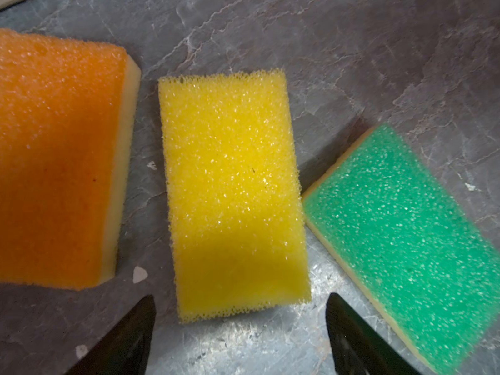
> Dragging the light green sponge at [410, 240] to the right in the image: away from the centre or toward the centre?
away from the centre
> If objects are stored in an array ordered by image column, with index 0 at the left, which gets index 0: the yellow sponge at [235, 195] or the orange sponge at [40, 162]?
the orange sponge
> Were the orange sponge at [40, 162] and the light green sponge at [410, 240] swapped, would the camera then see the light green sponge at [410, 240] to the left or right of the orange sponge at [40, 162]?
left
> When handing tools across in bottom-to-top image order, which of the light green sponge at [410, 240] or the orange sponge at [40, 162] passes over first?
the light green sponge
